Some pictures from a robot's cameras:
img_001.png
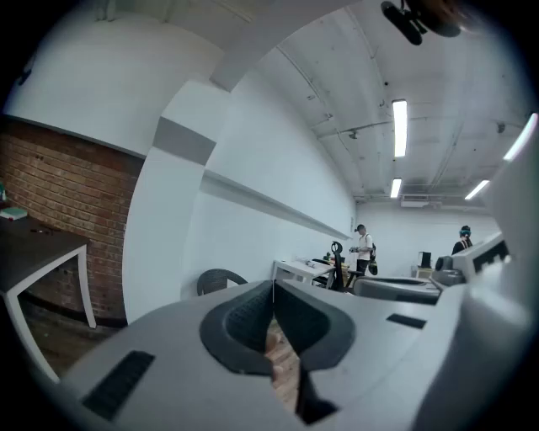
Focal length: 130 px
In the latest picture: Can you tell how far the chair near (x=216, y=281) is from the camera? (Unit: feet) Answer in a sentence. Seen from the camera, the chair near (x=216, y=281) lies at a depth of 3.4 feet.
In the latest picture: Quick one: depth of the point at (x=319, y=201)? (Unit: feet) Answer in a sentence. From the lens, the point at (x=319, y=201) is about 7.5 feet away.
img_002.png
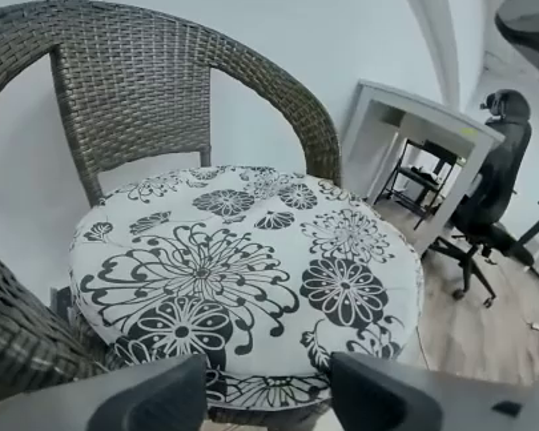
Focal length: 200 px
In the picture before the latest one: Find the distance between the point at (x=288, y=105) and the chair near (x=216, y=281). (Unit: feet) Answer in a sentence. Going straight from the point at (x=288, y=105) to the chair near (x=216, y=281) covers 8.6 feet.
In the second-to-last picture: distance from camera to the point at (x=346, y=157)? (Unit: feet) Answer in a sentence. The camera is separated from the point at (x=346, y=157) by 9.0 feet.
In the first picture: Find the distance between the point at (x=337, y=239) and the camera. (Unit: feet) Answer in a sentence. The camera sees the point at (x=337, y=239) at a depth of 11.7 feet.
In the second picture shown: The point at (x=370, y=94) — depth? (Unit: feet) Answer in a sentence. The z-distance from the camera to the point at (x=370, y=94) is 2.6 feet.
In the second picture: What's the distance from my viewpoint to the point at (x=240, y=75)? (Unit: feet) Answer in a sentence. The range from the camera to the point at (x=240, y=75) is 1.2 feet.
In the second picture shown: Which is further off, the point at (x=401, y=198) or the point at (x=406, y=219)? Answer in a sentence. For the point at (x=401, y=198) versus the point at (x=406, y=219), the deeper object is the point at (x=401, y=198).
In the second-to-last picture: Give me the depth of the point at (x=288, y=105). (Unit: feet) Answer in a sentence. The point at (x=288, y=105) has a depth from the camera of 5.5 feet.
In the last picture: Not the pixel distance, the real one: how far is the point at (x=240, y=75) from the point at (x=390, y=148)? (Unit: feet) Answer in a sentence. The direct distance between the point at (x=240, y=75) and the point at (x=390, y=148) works out to 4.6 feet.
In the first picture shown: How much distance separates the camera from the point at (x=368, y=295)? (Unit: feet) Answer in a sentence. The point at (x=368, y=295) has a depth from the camera of 0.4 feet.
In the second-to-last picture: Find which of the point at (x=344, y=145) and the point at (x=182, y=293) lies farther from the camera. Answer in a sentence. Comparing the point at (x=344, y=145) with the point at (x=182, y=293), the object at greater depth is the point at (x=344, y=145).
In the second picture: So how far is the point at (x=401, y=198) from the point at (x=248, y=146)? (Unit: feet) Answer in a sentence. The real-world distance between the point at (x=401, y=198) and the point at (x=248, y=146) is approximately 6.9 feet.
